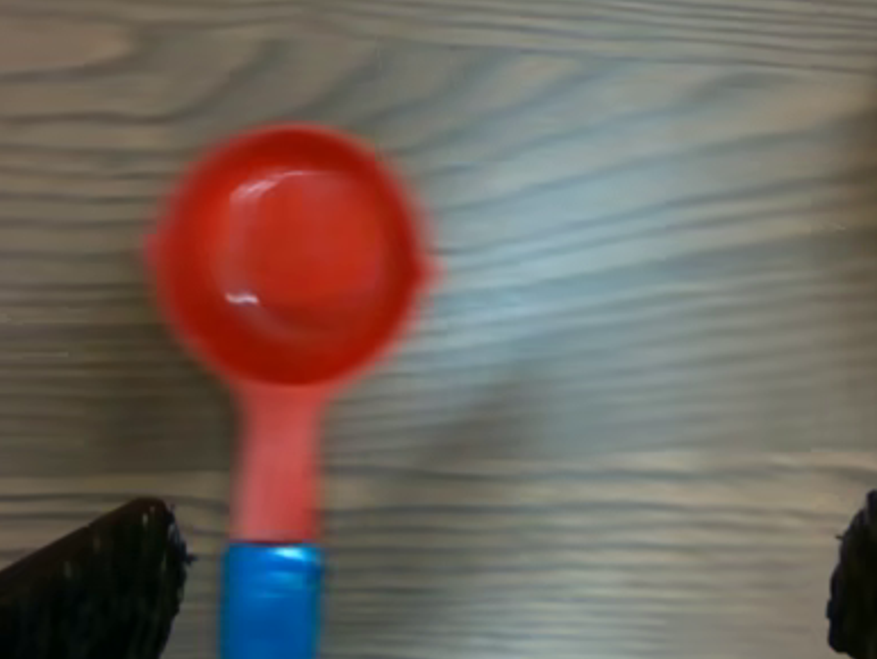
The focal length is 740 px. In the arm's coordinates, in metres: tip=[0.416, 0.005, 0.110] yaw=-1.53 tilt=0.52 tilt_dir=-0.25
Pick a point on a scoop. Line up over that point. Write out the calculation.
Scoop: pixel (287, 280)
Where the gripper would land: (453, 413)
Offset right in the picture: about -0.045 m
Offset up in the picture: about 0.037 m
Picture right, in the arm's axes = (cos(yaw), sin(yaw)) = (cos(-1.53), sin(-1.53)) = (0.041, -0.999)
Picture up, in the arm's axes = (-sin(yaw), cos(yaw)) = (0.999, 0.041)
Move = offset right * picture right + offset up * picture up = -0.045 * (0.041, -0.999) + 0.037 * (0.999, 0.041) = (0.035, 0.046) m
Goal = tip + move = (0.416, 0.005) + (0.035, 0.046) = (0.451, 0.051) m
Length of the move = sqrt(0.035^2 + 0.046^2) = 0.058 m
Lined up before the move (within 0.02 m)? 0.058 >= 0.02, so no
